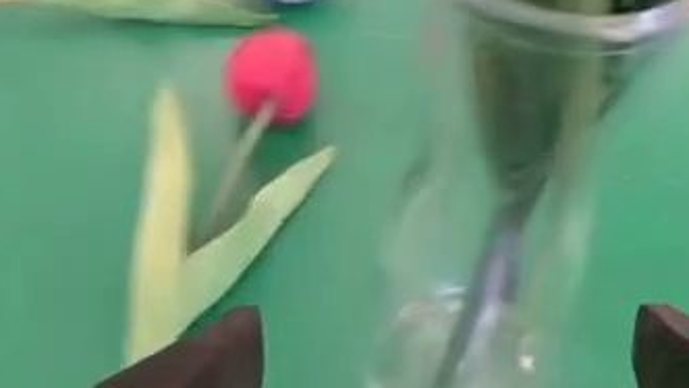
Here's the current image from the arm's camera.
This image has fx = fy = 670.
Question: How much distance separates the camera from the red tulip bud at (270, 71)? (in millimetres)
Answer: Roughly 259 mm.

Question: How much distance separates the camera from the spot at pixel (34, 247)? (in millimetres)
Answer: Roughly 240 mm.

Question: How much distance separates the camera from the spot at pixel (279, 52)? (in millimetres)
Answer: Roughly 261 mm.

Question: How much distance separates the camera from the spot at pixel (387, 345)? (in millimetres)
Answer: Roughly 212 mm.

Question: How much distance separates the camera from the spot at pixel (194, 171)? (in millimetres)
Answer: Roughly 258 mm.

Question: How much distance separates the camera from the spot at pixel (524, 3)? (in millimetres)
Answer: Roughly 119 mm.

